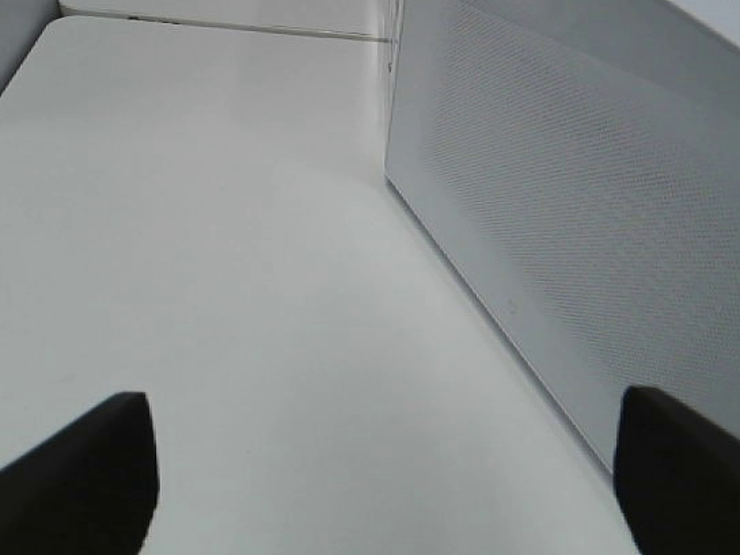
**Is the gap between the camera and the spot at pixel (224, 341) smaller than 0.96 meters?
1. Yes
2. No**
1

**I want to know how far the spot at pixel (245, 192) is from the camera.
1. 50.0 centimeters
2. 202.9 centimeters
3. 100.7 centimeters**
1

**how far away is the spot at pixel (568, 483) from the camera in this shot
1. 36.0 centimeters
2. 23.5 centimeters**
1

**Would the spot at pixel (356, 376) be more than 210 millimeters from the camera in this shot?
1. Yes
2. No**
1

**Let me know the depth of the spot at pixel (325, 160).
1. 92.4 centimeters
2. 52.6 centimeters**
2

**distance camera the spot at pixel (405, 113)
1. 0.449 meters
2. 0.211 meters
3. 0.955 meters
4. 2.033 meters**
1

